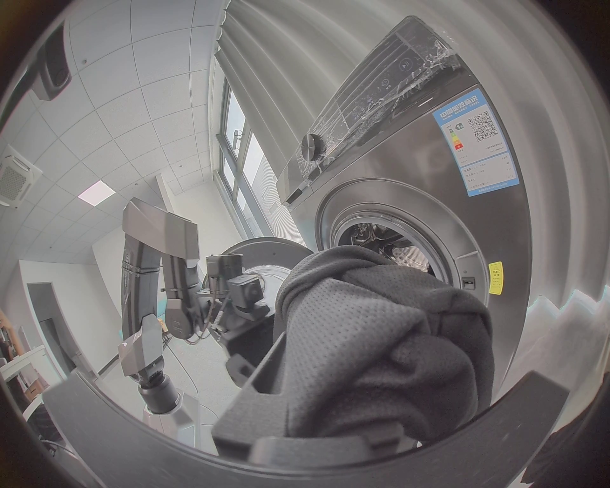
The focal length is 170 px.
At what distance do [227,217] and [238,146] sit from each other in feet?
6.395

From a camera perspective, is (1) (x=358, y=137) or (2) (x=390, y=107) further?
(1) (x=358, y=137)

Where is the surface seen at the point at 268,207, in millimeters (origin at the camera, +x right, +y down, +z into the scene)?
(-595, -591, 2583)

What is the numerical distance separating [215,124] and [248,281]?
3256 mm

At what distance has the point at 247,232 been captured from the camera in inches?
149.81

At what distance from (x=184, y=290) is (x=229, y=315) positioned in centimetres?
9.2

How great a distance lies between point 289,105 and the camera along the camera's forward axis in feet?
2.599

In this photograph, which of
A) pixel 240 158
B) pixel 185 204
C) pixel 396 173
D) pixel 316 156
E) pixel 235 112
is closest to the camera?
pixel 396 173

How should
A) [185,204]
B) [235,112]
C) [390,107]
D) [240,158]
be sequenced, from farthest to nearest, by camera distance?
[185,204] > [240,158] > [235,112] > [390,107]

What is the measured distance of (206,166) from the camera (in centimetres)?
315.9

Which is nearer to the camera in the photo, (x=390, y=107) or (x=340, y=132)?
(x=390, y=107)

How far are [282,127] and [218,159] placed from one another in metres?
3.085

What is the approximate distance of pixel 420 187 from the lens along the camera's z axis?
196 mm

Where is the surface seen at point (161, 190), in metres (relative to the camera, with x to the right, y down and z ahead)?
(-2.790, -1.035, 2.487)

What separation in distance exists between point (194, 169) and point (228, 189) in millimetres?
911

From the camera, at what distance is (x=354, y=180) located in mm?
290

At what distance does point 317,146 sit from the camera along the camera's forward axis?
11.81 inches

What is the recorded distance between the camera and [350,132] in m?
0.227

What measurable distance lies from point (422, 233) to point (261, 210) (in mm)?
2798

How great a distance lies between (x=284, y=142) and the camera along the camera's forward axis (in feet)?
3.218

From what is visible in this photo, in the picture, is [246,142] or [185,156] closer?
[246,142]

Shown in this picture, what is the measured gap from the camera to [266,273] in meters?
0.480

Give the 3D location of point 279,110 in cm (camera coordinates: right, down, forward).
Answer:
(-16.1, -83.7, 85.7)
